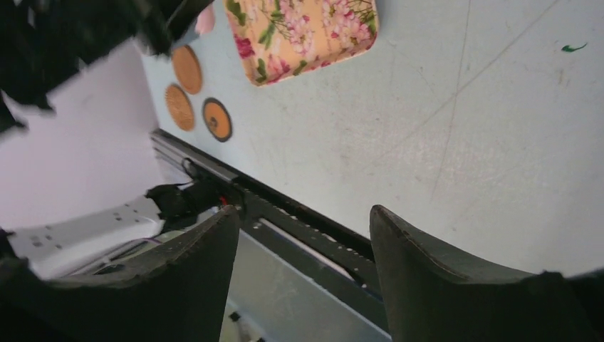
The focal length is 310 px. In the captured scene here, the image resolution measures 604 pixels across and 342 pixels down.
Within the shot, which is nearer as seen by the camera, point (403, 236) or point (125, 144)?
point (403, 236)

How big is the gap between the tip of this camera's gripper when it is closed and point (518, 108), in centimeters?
20.0

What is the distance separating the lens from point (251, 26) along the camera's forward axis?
0.40 m

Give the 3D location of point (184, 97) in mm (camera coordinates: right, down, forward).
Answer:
(-238, -146, 603)

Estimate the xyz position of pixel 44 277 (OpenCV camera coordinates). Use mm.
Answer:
(-344, 140, 401)

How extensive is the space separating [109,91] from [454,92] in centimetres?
76.2

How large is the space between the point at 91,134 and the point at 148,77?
0.670 ft

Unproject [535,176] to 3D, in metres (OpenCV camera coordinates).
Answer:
(0.188, 0.004, 0.247)

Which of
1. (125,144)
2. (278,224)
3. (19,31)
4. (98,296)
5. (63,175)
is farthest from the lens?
(125,144)

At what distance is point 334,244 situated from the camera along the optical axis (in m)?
0.46

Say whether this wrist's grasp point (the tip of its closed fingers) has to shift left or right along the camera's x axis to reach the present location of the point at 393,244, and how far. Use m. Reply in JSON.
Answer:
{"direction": "right", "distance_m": 0.031}

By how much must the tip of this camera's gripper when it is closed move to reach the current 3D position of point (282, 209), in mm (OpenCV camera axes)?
(-37, 47, 378)

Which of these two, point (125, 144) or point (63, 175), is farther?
point (125, 144)

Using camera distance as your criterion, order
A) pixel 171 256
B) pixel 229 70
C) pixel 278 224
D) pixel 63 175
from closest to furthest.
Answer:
pixel 171 256
pixel 229 70
pixel 278 224
pixel 63 175

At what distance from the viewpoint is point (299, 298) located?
0.61m

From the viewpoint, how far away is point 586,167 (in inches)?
8.74

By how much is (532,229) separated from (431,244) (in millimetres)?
239

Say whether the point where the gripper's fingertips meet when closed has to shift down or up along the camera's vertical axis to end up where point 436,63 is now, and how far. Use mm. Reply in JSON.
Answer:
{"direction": "up", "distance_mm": 111}

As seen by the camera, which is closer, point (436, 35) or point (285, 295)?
point (436, 35)

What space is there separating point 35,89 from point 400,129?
31.9 cm

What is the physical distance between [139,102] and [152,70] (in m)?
0.16

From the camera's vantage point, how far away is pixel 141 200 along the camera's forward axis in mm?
535

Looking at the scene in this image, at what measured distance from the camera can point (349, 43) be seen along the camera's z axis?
31.2cm

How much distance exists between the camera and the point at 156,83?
0.67 m

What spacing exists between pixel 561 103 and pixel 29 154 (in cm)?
89.5

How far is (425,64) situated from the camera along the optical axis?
0.891 ft

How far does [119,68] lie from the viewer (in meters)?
0.72
